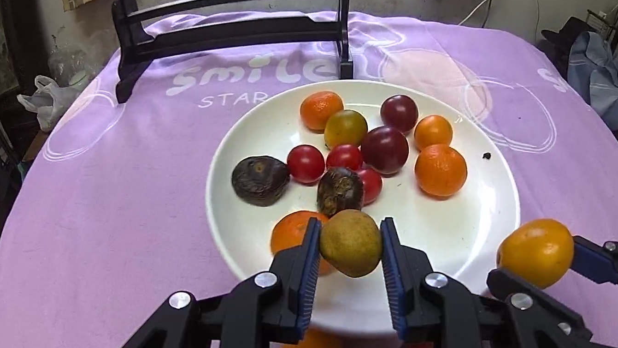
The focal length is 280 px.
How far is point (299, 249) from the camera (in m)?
0.099
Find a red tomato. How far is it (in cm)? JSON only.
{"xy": [306, 162], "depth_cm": 22.4}
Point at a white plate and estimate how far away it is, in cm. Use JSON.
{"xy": [459, 231], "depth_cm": 21.4}
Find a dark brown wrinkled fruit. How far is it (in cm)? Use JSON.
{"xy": [260, 179], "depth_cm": 21.0}
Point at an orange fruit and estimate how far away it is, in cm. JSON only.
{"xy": [441, 172], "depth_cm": 21.7}
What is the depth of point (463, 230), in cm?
21.4
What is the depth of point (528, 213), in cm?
23.5
